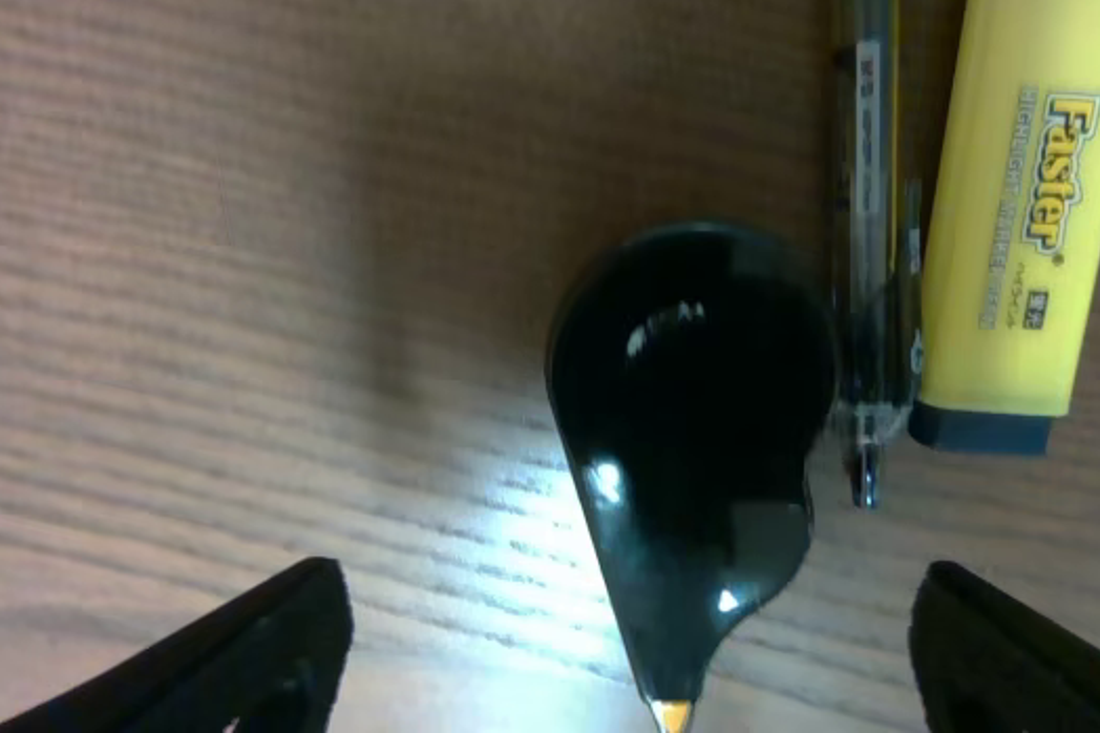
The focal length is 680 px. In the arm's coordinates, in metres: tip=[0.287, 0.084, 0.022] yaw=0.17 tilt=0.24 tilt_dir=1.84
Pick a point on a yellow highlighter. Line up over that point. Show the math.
Yellow highlighter: at (1054, 30)
Where the gripper would land: (621, 542)
Gap right in the image: about 0.059 m
Gap up in the image: about 0.078 m
Image right, in the arm's axes = (cos(yaw), sin(yaw)) = (cos(0.17), sin(0.17)) = (0.986, 0.169)
Image up, in the arm's axes = (-sin(yaw), cos(yaw)) = (-0.169, 0.986)
Move = gap right * image right + gap up * image up = 0.059 * (0.986, 0.169) + 0.078 * (-0.169, 0.986) = (0.045, 0.087) m
Target = tip + move = (0.287, 0.084) + (0.045, 0.087) = (0.332, 0.171) m
Length of the move = sqrt(0.045^2 + 0.087^2) = 0.098 m
Already lined up (within 0.02 m)? 0.098 >= 0.02, so no
